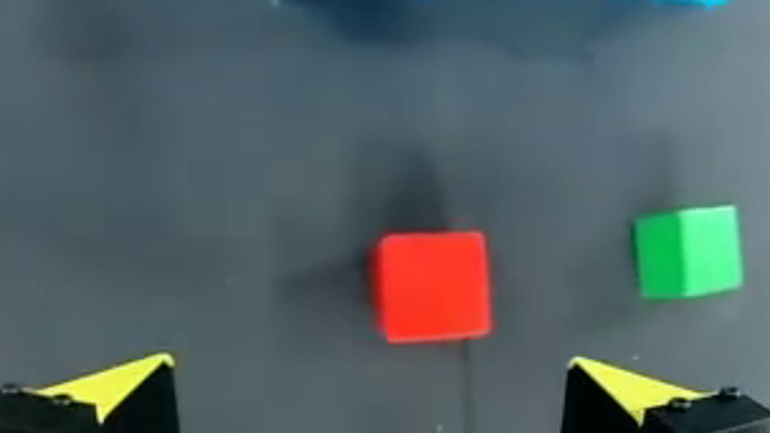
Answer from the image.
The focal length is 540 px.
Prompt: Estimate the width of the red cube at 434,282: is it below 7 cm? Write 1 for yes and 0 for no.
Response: 1

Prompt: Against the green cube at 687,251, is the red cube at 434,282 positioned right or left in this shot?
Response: Left.

